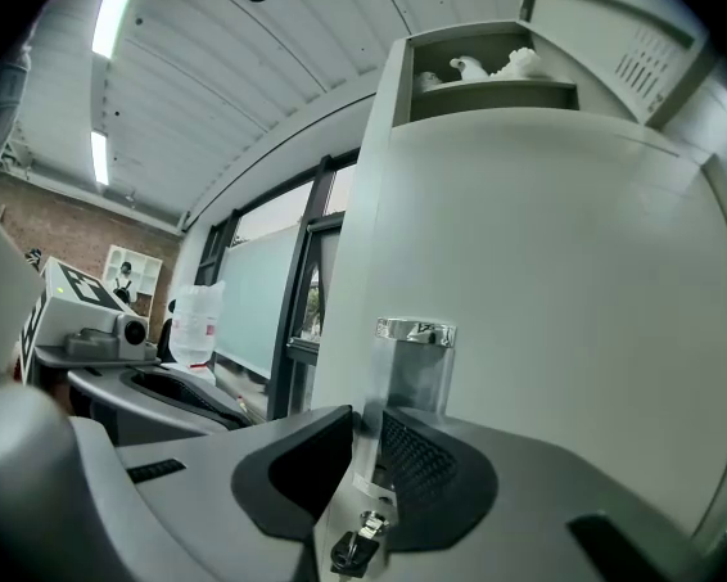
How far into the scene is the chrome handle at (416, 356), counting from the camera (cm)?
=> Approx. 10.4 cm.
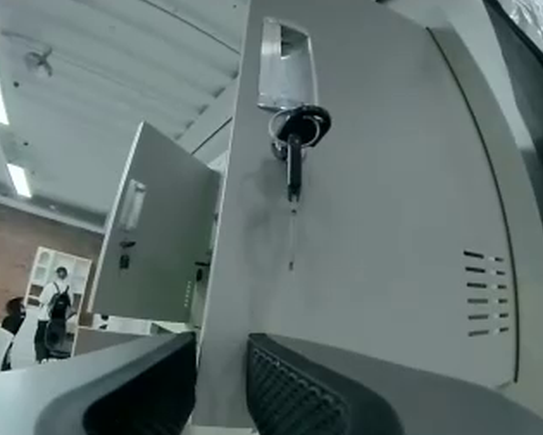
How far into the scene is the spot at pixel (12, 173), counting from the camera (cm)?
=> Approx. 221.8 cm.
